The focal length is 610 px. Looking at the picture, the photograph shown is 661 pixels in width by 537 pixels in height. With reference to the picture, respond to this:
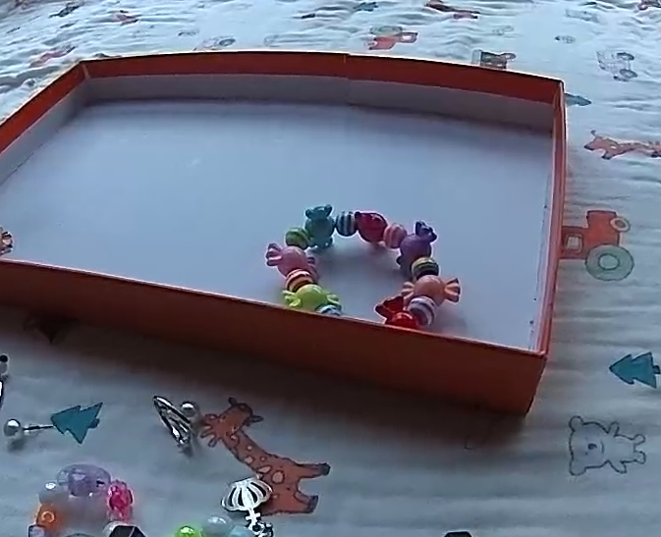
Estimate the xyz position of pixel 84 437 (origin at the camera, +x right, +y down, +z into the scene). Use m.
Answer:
(-0.083, 0.055, 0.186)

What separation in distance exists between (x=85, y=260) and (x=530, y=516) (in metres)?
0.21

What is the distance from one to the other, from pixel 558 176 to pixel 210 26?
1.100 ft

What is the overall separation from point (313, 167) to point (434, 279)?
10.6cm

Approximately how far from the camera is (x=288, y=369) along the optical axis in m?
0.20

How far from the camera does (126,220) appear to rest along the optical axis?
274 millimetres

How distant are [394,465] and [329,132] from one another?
7.67 inches

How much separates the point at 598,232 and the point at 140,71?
28.7 cm

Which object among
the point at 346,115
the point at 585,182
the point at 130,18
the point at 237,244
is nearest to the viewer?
the point at 237,244

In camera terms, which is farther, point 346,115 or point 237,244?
point 346,115

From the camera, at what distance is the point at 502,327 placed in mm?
206

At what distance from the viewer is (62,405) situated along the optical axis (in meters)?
0.20

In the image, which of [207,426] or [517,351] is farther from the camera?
[207,426]

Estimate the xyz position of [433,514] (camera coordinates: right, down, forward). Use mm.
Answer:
(30, 68, 158)

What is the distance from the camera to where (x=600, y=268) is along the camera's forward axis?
0.23 m

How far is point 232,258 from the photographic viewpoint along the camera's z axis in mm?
245

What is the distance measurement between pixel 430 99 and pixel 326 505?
0.23 meters

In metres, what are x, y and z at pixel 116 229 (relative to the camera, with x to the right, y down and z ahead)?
(-0.099, -0.021, 0.270)

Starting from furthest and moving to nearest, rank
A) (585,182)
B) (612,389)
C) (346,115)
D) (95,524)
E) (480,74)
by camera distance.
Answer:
(346,115) → (480,74) → (585,182) → (612,389) → (95,524)

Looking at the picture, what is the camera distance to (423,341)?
6.66 inches

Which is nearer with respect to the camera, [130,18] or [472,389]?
[472,389]

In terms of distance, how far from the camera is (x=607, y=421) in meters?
0.17

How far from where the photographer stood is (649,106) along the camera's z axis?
329mm
